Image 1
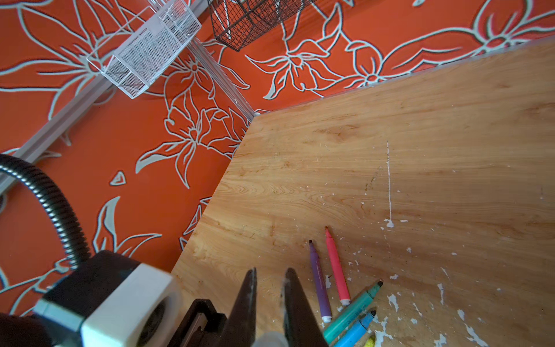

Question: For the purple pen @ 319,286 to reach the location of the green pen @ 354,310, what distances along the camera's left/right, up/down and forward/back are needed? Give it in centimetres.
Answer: 3.9 cm to the right, 0.6 cm down, 4.6 cm back

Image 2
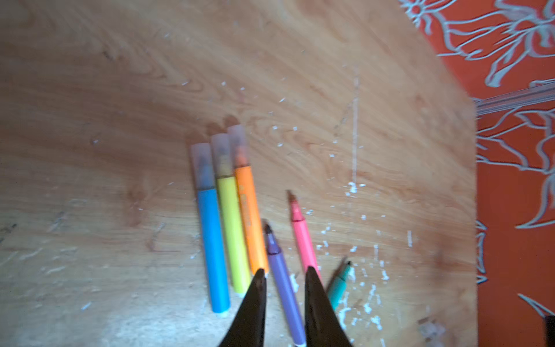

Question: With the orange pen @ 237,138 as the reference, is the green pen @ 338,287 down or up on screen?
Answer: Down

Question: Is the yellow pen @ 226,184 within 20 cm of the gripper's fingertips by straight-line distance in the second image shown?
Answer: Yes

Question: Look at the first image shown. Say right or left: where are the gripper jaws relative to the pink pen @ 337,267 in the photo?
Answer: Left

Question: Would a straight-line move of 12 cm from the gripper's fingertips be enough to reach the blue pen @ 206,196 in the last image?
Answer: Yes

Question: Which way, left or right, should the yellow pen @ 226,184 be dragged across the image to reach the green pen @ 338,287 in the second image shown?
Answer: Right

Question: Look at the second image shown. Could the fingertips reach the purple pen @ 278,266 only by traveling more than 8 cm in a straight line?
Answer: Yes

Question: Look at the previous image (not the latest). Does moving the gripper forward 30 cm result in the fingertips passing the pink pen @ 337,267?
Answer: Yes

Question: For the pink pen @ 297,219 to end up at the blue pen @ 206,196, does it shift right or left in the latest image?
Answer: Left

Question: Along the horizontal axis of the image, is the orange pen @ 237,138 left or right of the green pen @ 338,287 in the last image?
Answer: Left

